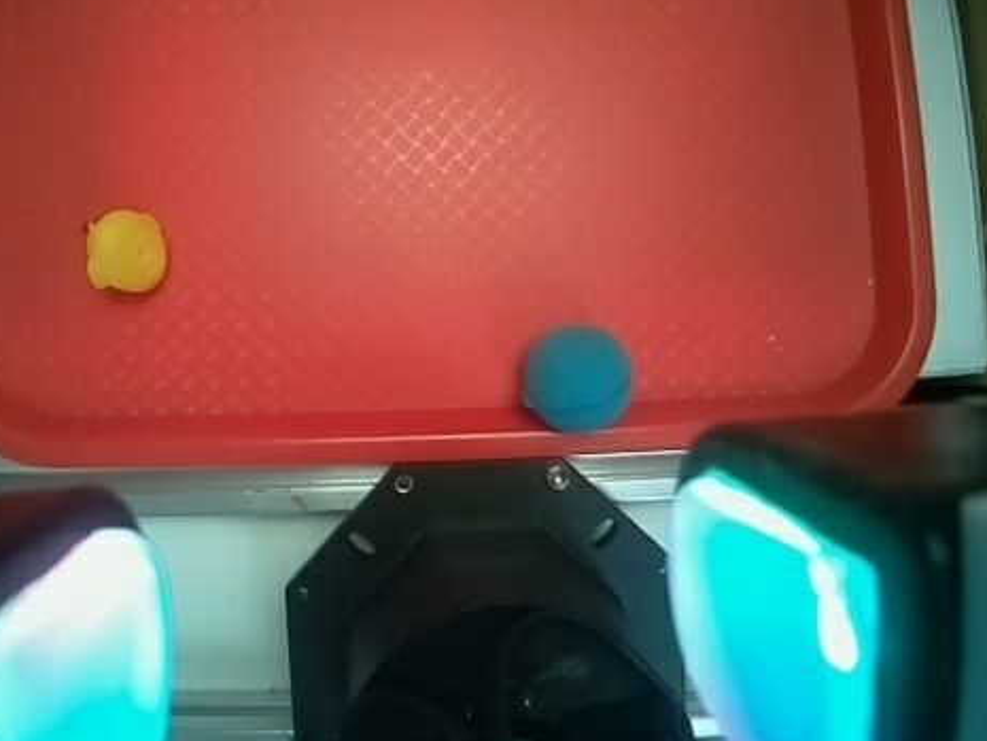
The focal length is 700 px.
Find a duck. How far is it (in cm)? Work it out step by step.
Pixel: (128, 253)
Edge pixels: (126, 211), (126, 291)
Apparent span = 291 - 211 = 80 px
Real span ~ 3.1 cm
Depth = focal length * real span / apparent span = 700 * 3.1 / 80 = 27.1 cm
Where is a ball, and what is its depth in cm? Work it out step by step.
Pixel: (580, 376)
Edge pixels: (525, 378), (633, 378)
Apparent span = 633 - 525 = 108 px
Real span ~ 4.0 cm
Depth = focal length * real span / apparent span = 700 * 4.0 / 108 = 25.9 cm
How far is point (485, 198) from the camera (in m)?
0.29
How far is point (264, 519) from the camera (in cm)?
27.5
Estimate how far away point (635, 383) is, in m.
0.28
